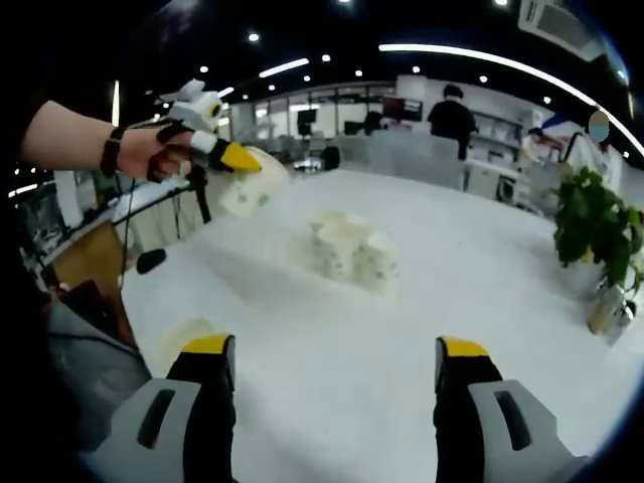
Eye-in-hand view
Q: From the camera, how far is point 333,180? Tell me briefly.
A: Point 333,180 sits 98.5 centimetres from the camera.
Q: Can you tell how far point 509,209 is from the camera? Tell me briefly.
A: The distance between the lens and point 509,209 is 74.0 centimetres.
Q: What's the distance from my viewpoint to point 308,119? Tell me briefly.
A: Point 308,119 appears at a camera distance of 414.3 centimetres.
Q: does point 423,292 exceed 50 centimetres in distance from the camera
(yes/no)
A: No
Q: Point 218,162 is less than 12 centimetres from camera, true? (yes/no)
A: No
